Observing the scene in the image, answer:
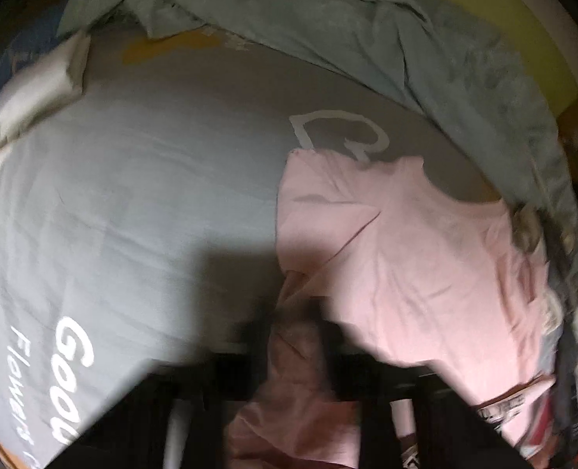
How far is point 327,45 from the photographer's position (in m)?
0.28

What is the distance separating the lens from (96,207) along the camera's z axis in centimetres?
13.0

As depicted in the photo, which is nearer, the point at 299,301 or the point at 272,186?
the point at 299,301

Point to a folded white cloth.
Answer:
(36, 94)

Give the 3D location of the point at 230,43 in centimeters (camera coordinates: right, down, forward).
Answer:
(-8.4, -27.9, 25.9)

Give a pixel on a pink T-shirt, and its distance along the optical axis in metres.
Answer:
(406, 253), 0.188 metres

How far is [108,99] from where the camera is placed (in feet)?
0.54

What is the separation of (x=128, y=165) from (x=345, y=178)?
0.18 m

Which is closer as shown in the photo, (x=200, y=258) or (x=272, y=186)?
(x=200, y=258)

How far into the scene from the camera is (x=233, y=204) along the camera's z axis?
16.6 centimetres

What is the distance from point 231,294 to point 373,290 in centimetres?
9.7

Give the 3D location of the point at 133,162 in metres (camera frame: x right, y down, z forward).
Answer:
(-0.120, -0.057, 0.152)

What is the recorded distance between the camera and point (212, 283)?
0.14 meters

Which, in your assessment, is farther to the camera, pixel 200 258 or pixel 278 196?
pixel 278 196

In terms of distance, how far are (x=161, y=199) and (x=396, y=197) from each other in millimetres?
194

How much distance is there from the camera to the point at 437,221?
0.705ft

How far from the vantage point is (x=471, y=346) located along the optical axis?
0.566 feet

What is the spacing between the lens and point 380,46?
10.43 inches

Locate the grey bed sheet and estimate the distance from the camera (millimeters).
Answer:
(114, 214), 134 millimeters
